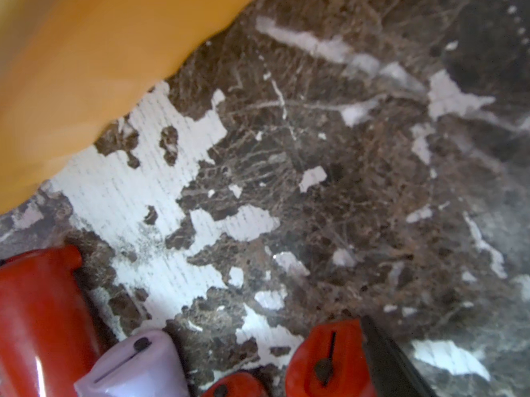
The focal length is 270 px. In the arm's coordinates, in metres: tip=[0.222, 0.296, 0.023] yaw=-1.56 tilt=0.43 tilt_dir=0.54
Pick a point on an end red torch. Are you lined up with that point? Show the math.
End red torch: at (326, 373)
Going straight down, the gripper lands at: (294, 335)
Offset right in the image ≈ 0.012 m
Offset up in the image ≈ -0.002 m
Image right, in the arm's axes = (cos(yaw), sin(yaw)) = (cos(-1.56), sin(-1.56)) = (0.011, -1.000)
Image up, in the arm's axes = (-sin(yaw), cos(yaw)) = (1.000, 0.011)
Move = offset right · image right + offset up · image up = 0.012 · (0.011, -1.000) + (-0.002) · (1.000, 0.011) = (-0.002, -0.012) m
Goal = tip + move = (0.222, 0.296) + (-0.002, -0.012) = (0.220, 0.284) m
Distance to move = √((-0.002)² + (-0.012)²) = 0.012 m
Lined up (within 0.02 m)? 0.012 < 0.02, so yes
